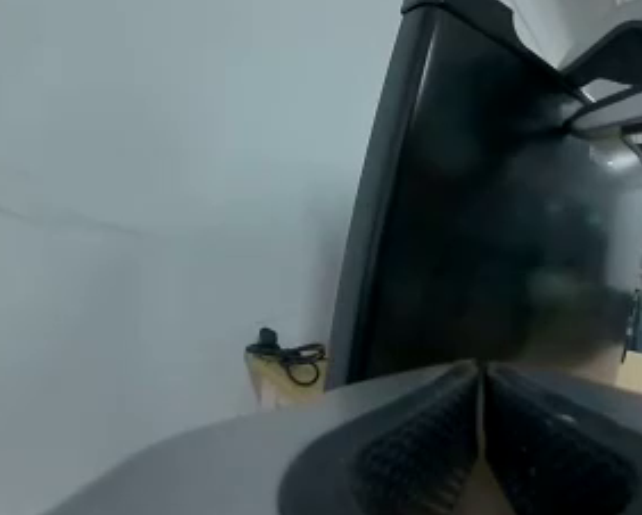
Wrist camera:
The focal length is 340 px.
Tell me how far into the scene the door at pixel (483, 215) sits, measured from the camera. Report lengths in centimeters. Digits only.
17.7
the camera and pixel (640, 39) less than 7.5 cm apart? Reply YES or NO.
NO.
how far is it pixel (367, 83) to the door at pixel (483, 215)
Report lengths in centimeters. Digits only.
75.2
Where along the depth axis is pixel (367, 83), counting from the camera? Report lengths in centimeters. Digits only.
80.8
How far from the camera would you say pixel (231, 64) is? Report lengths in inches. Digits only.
24.3
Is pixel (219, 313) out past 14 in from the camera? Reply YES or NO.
YES.
